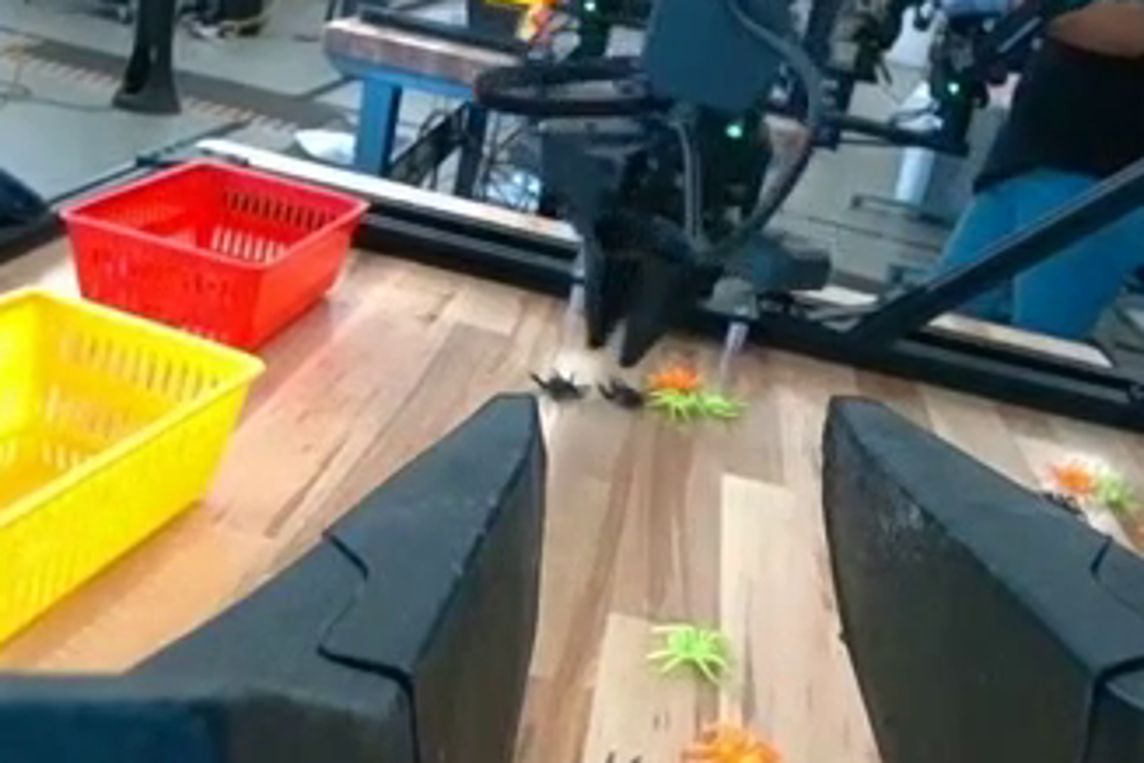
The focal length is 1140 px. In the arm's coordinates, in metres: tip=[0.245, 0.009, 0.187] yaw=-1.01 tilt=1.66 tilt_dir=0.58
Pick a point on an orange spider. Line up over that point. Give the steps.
Orange spider: pixel (729, 754)
Going straight down, the gripper lands: below the picture
Offset right in the picture ≈ 0.076 m
Offset up in the picture ≈ 0.218 m
Picture right, in the arm's axes = (cos(yaw), sin(yaw)) = (cos(-1.01), sin(-1.01)) = (0.532, -0.847)
Picture up, in the arm's axes = (-sin(yaw), cos(yaw)) = (0.847, 0.532)
Move = offset right × picture right + offset up × picture up = 0.076 × (0.532, -0.847) + 0.218 × (0.847, 0.532) = (0.225, 0.052) m
Target = tip + move = (0.245, 0.009) + (0.225, 0.052) = (0.470, 0.061) m
Length of the move = √(0.225² + 0.052²) = 0.231 m
Already lined up (within 0.02 m)? 0.231 ≥ 0.02, so no
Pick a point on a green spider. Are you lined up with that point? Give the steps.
Green spider: pixel (697, 649)
Going straight down, the gripper lands: below the picture
Offset right in the picture ≈ 0.069 m
Offset up in the picture ≈ 0.273 m
Picture right, in the arm's axes = (cos(yaw), sin(yaw)) = (cos(-1.01), sin(-1.01)) = (0.532, -0.847)
Picture up, in the arm's axes = (-sin(yaw), cos(yaw)) = (0.847, 0.532)
Move = offset right × picture right + offset up × picture up = 0.069 × (0.532, -0.847) + 0.273 × (0.847, 0.532) = (0.268, 0.087) m
Target = tip + move = (0.245, 0.009) + (0.268, 0.087) = (0.513, 0.096) m
Length of the move = √(0.268² + 0.087²) = 0.282 m
Lined up (within 0.02 m)? 0.282 ≥ 0.02, so no
